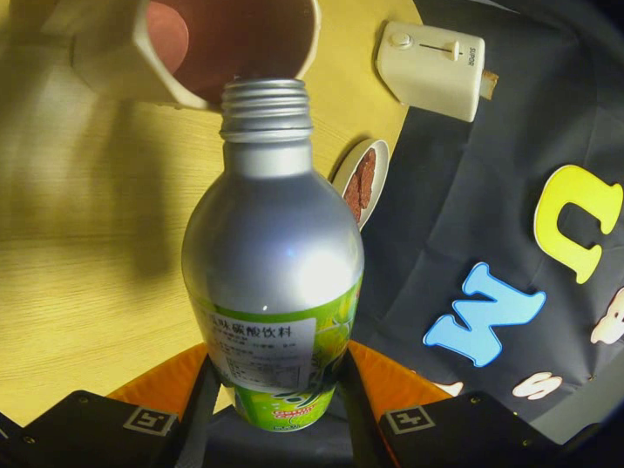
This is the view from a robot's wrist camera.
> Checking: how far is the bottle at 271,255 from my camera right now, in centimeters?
7.6 cm
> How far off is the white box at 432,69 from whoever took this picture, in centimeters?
35.0 cm
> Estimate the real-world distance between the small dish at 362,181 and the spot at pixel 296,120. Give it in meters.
0.439 m
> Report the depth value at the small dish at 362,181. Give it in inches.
19.7 in
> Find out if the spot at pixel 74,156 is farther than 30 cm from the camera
No
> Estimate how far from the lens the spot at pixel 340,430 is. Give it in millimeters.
753 mm
